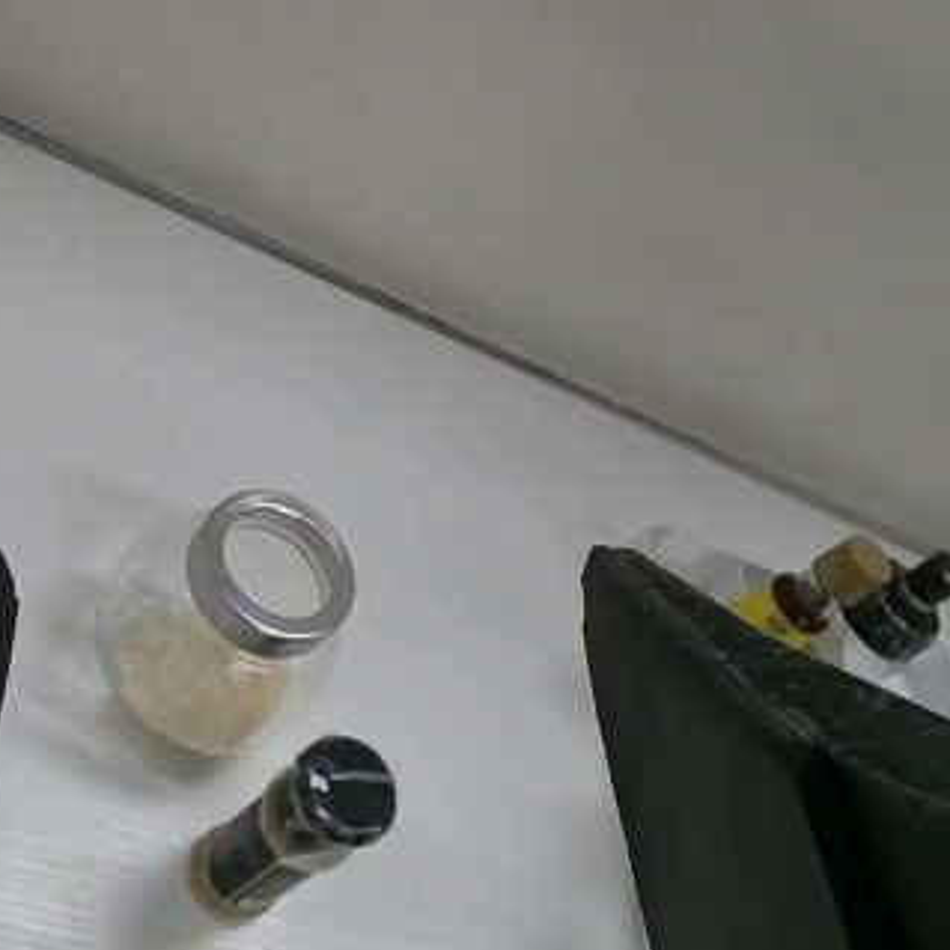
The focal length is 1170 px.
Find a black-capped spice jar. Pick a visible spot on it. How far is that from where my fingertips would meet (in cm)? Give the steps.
Where the fingertips would meet: at (295, 570), depth ≈ 14.9 cm
Black-capped spice jar: at (329, 805), depth ≈ 41.0 cm
Ahead = object depth - fingertip depth = 41.0 - 14.9 = 26.1 cm
Right of the fingertips ≈ 0.1 cm
Down from the fingertips ≈ 11.1 cm
Straight-line distance = sqrt(ahead^2 + right^2 + down^2) = sqrt(26.1^2 + 0.1^2 + 11.1^2) = 28.4 cm
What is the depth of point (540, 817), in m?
0.58
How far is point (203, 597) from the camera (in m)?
0.45
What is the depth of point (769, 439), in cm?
87.5
